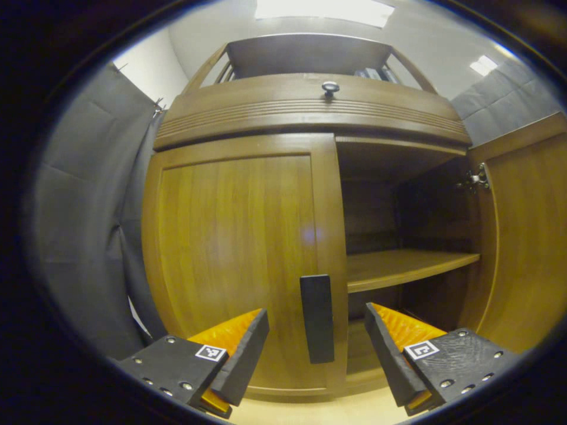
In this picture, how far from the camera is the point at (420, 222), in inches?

16.3

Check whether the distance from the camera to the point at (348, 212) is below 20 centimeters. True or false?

False.

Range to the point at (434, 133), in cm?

22.1

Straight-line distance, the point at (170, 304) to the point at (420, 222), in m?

0.590

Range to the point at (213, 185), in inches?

9.0

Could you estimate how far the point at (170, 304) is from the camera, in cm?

21.3

